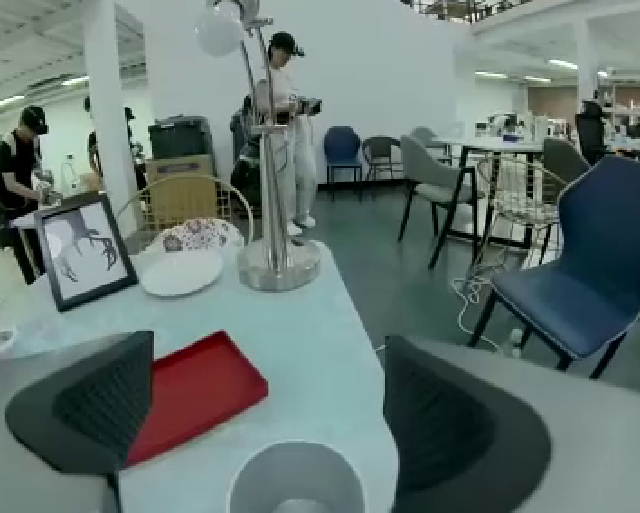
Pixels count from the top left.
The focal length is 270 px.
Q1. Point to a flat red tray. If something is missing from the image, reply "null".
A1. x=192, y=392

